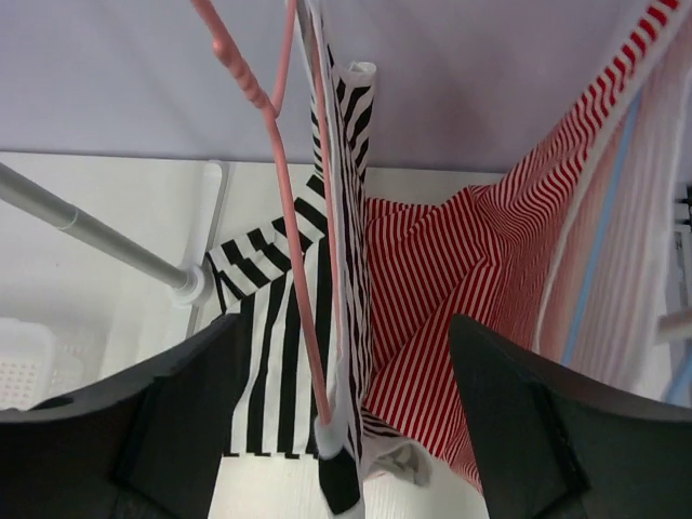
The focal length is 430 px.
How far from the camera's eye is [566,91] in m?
0.417

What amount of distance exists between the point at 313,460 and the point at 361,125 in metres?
0.385

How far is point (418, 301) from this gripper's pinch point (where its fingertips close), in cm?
39.3

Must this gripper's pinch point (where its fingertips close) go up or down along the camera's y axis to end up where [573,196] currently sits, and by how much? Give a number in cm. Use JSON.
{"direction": "up", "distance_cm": 6.8}

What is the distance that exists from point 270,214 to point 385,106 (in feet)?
0.741

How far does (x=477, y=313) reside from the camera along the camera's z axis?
502 millimetres

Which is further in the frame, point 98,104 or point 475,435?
point 98,104

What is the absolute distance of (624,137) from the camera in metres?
0.249

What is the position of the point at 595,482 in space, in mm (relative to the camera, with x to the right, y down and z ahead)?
(36, 32, 62)

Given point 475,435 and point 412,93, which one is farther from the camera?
point 412,93

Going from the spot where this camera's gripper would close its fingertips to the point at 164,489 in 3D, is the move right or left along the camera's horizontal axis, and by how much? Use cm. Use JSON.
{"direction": "left", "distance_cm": 3.5}

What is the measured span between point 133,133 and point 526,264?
0.548 meters

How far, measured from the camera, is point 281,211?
60.5 centimetres

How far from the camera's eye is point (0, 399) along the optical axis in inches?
22.49

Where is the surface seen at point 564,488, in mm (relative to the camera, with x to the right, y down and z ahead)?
(35, 37, 69)

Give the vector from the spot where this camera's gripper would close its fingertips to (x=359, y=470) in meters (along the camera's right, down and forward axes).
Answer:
(0.006, 0.070, 0.033)

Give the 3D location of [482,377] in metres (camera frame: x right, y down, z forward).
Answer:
(0.035, 0.030, 0.110)

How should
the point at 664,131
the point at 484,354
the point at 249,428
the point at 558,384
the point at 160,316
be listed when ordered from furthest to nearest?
the point at 160,316 → the point at 249,428 → the point at 664,131 → the point at 484,354 → the point at 558,384

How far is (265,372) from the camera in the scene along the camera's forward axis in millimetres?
540

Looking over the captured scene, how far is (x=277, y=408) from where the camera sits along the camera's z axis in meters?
0.525

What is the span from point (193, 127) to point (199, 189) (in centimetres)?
9.9

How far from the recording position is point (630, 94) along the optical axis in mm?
246

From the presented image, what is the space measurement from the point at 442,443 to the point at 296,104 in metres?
0.424

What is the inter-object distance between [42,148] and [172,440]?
78.8 cm

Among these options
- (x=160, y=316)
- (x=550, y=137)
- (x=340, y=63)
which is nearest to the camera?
(x=550, y=137)

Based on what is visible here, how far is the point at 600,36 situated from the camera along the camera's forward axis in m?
0.351

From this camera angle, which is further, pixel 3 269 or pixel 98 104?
pixel 3 269
